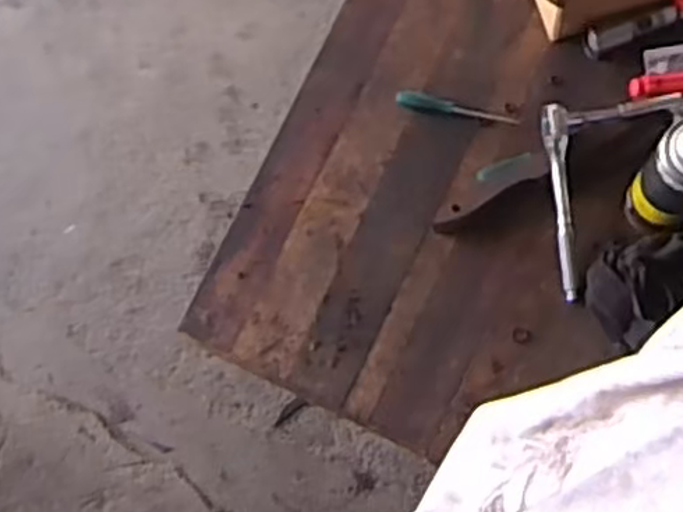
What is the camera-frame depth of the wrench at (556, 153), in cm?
89.4
